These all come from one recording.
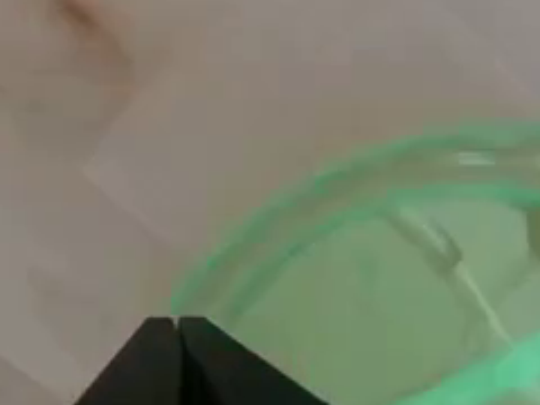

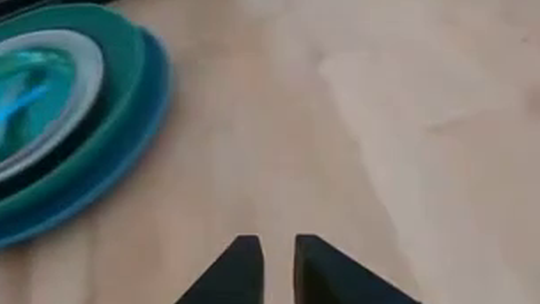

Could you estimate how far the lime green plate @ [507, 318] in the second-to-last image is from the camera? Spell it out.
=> Eight inches.
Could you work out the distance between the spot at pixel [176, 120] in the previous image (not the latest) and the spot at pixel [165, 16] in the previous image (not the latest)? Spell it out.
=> One inch.
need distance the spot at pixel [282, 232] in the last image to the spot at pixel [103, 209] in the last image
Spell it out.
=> Five inches.
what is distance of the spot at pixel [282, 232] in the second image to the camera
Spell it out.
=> Fourteen inches.
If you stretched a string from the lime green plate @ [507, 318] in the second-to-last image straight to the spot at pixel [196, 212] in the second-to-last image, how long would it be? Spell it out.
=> Three inches.
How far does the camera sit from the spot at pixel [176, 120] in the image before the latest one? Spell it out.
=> Six inches.
